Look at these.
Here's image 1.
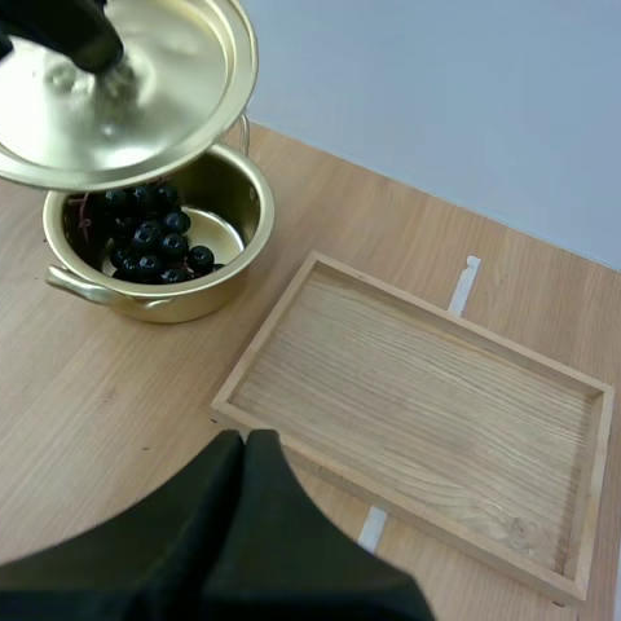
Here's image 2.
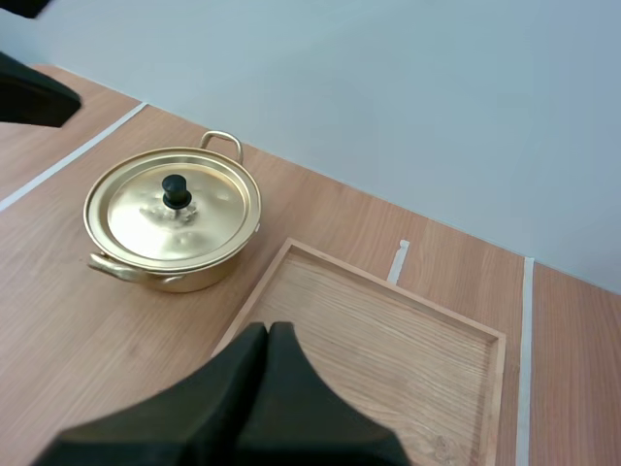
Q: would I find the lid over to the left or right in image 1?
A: Left.
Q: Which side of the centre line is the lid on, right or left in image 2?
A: Left.
